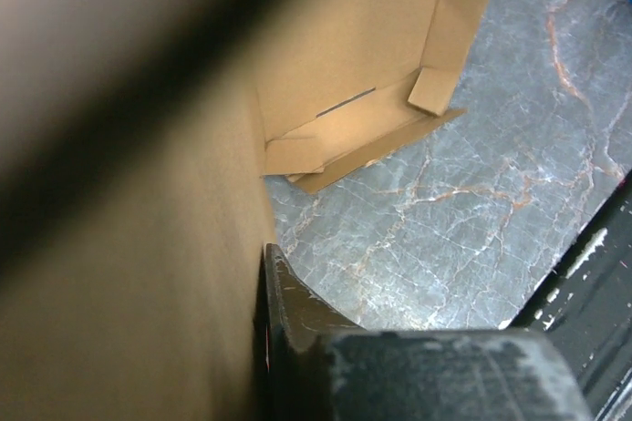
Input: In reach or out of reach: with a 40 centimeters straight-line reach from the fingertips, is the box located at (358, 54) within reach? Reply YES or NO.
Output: YES.
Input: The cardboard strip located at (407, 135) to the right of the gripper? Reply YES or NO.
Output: YES.
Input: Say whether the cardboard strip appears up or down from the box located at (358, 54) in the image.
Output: Down.
